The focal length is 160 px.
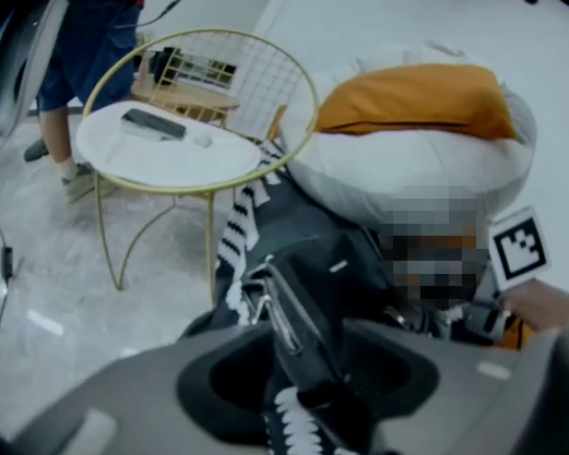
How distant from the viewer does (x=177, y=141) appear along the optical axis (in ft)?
1.037

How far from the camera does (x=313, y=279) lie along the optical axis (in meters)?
0.183

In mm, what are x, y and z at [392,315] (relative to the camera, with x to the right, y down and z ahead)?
(135, 111, 163)

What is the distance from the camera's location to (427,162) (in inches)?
8.95

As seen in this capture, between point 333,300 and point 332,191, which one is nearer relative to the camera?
point 333,300

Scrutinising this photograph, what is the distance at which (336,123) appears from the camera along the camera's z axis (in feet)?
1.351

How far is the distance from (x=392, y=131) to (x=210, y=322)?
2.264 feet

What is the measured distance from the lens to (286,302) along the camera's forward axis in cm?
15.5

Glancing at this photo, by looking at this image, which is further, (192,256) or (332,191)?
(192,256)

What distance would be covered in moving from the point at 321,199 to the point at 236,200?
0.963 ft

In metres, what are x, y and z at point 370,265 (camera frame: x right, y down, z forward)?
(0.143, 0.063, 0.246)

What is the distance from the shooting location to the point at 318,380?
4.42 inches

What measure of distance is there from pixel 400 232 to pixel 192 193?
41.8 cm

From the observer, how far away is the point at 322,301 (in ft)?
0.537

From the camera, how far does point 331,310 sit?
0.159 meters

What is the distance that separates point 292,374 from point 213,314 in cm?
37.2

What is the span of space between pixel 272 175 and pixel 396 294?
471mm

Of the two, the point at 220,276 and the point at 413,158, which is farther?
the point at 220,276

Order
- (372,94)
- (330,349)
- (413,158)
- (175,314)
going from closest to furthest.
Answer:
1. (330,349)
2. (413,158)
3. (372,94)
4. (175,314)

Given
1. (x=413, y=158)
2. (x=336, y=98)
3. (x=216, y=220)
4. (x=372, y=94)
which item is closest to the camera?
(x=413, y=158)

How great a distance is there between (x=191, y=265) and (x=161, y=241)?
0.572 ft

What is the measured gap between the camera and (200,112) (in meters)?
0.544

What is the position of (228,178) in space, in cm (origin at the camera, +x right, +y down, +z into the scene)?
(-9.4, -8.3, 27.3)
